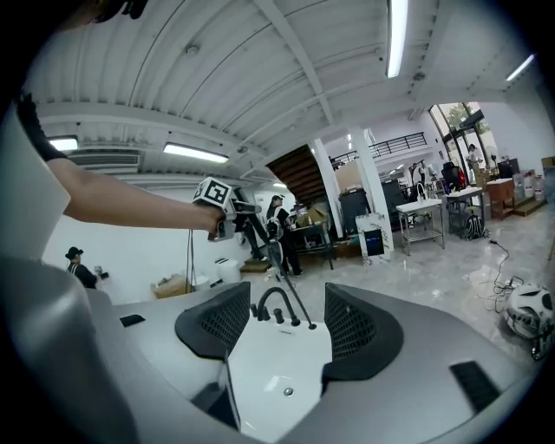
Prompt: Checking: how far is the faucet @ <278, 315> from my camera right now in m?
Response: ~0.67 metres.

Prompt: Distance of point <359, 248> from the lens in m?
Response: ~2.42 metres.

Prompt: How far is point <303, 269> from where the picture was taken in m?
Response: ~2.69 metres.

Prompt: Give the depth of point <178, 121> relative to the camera. (in m)
Response: ~1.22 metres.

Prompt: Along the viewing direction, how far away is point <368, 253> in m?
Response: ~1.95 metres.

Prompt: Find the depth of point <373, 238>. (in m)
Response: ~1.88 metres.

Prompt: How far is point <373, 256> from me, looking through this camera in m?
Response: ~1.91 metres.

